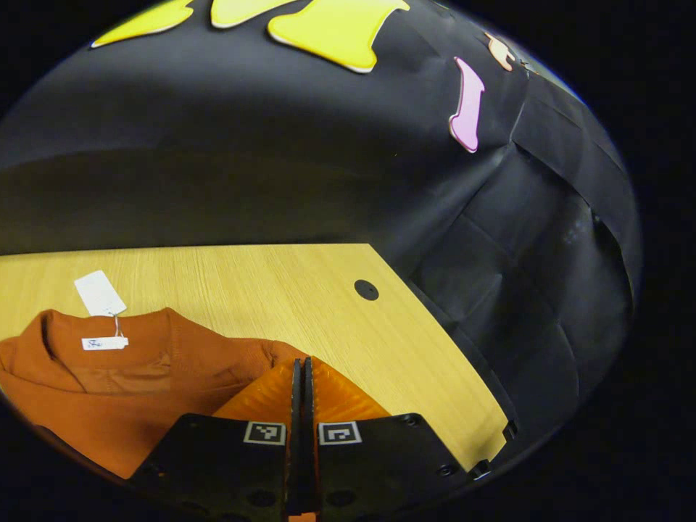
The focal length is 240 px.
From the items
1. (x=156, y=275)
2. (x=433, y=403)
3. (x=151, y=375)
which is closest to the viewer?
(x=151, y=375)

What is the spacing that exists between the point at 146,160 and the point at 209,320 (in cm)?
21.8

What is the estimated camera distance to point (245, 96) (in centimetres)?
15.1

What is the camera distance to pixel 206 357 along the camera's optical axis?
0.18 meters

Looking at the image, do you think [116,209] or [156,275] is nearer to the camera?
[116,209]

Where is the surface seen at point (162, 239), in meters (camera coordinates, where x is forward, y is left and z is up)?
(0.236, 0.244, 0.035)

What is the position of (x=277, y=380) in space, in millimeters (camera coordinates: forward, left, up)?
(103, 34, -71)

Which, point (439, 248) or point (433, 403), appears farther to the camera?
point (439, 248)

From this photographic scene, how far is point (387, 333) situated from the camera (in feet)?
1.16

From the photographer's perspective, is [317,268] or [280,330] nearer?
[280,330]

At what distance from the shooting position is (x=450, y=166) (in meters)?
0.46

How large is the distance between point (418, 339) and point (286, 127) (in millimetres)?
411

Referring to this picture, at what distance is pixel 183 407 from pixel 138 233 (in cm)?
24.1

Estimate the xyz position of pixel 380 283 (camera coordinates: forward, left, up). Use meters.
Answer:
(0.459, -0.067, -0.051)

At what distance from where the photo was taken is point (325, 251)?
45.0 centimetres

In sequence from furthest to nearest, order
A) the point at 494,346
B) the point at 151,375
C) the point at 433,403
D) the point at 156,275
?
1. the point at 494,346
2. the point at 433,403
3. the point at 156,275
4. the point at 151,375

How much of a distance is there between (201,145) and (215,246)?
19.4cm

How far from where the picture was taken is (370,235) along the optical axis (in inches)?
20.50

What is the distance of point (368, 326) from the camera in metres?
0.35

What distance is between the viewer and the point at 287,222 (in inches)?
13.66

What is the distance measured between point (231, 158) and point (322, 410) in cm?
26.4

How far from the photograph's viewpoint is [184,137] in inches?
5.94

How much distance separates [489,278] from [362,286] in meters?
0.55
